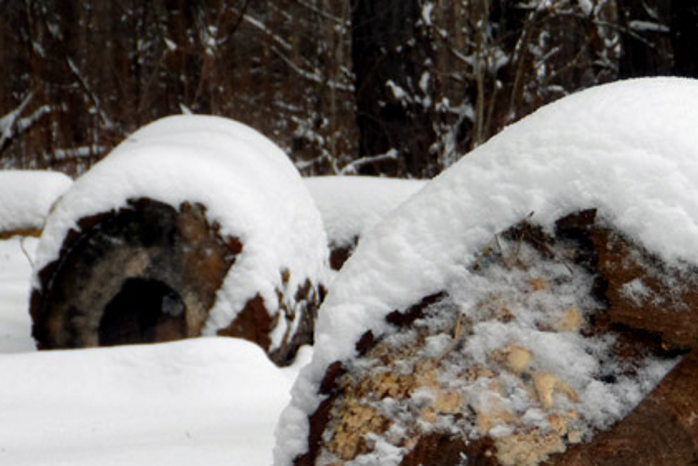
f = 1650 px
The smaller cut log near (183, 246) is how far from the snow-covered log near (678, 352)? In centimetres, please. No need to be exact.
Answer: Somewhere around 155cm.
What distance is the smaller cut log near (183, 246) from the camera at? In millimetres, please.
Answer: Approximately 2695mm.
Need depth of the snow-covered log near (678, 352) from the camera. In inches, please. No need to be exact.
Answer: Around 52in.
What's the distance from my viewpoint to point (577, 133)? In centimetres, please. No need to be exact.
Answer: Close to 139cm.
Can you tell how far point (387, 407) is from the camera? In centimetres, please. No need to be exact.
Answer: I'd say 138cm.
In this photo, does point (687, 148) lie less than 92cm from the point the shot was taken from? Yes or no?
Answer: no
